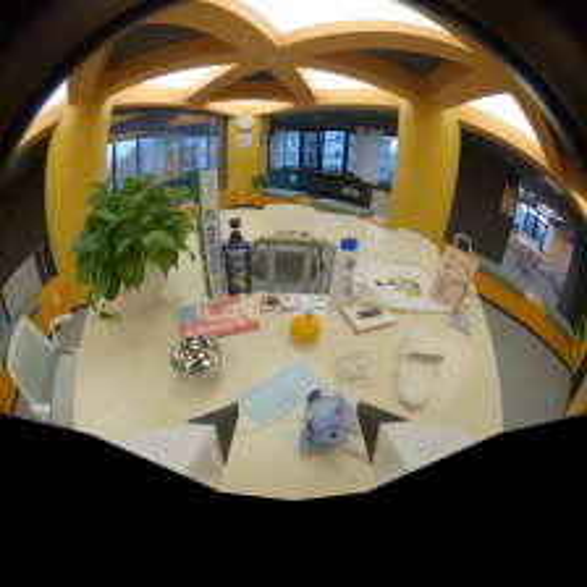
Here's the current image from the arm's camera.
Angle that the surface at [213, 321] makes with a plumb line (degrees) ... 89°
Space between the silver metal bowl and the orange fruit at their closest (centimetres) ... 17.3 centimetres
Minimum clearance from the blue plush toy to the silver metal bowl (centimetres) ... 17.3 centimetres
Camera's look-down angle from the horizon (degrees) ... 34°
